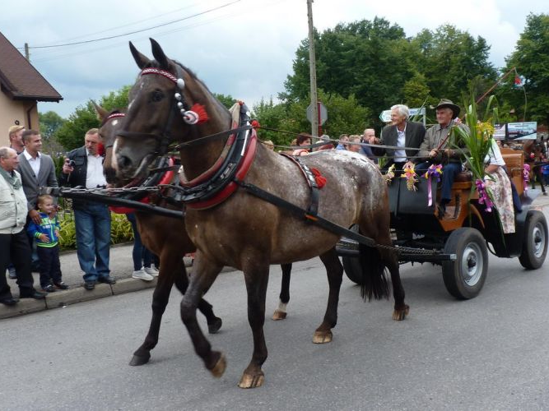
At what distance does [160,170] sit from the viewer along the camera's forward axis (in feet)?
12.6

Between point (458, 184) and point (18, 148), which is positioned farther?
point (18, 148)

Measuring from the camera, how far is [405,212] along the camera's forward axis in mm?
5829

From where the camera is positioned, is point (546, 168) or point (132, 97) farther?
point (546, 168)

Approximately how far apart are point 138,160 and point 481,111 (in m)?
4.82

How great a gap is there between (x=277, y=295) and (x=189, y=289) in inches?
104

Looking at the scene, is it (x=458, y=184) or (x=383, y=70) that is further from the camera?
(x=383, y=70)

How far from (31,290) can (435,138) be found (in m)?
4.95

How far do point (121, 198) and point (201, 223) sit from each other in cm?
86

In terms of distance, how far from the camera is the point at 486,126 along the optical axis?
221 inches

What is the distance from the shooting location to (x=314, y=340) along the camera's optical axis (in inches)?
183

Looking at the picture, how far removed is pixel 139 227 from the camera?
4725 millimetres

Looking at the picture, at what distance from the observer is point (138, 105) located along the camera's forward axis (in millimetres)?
3265

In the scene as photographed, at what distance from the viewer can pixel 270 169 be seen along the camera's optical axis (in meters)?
3.91

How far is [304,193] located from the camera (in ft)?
13.4

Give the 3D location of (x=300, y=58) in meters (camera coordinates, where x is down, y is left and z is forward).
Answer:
(-11.40, -2.05, 42.14)

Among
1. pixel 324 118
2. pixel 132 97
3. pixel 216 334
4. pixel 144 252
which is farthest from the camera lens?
pixel 324 118

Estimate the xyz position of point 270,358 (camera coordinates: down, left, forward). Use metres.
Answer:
(1.22, 0.03, 4.33)

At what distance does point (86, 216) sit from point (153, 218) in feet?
8.79

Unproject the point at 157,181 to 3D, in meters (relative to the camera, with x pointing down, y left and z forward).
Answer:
(-0.20, 0.96, 4.50)

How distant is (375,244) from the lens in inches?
196

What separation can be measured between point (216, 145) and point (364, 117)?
2559 centimetres

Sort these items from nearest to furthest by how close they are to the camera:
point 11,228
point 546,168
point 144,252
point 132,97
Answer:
1. point 132,97
2. point 11,228
3. point 144,252
4. point 546,168
